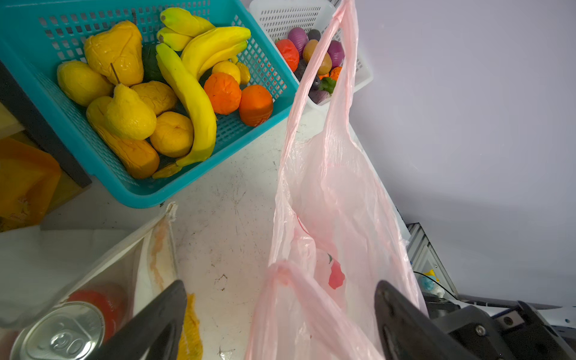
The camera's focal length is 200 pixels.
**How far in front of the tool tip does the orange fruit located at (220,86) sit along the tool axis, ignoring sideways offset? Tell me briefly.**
About 0.327 meters along the axis.

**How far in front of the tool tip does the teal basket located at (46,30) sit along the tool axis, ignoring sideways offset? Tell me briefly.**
About 0.244 meters along the axis.

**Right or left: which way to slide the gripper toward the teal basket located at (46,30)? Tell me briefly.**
Left, judging by the image.

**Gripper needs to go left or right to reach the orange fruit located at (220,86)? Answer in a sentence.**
For the orange fruit located at (220,86), it's left.

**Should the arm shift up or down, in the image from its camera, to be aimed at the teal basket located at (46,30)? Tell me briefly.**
Up from the camera's view.

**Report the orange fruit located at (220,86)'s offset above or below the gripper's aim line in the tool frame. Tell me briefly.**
A correction of 0.061 meters up.

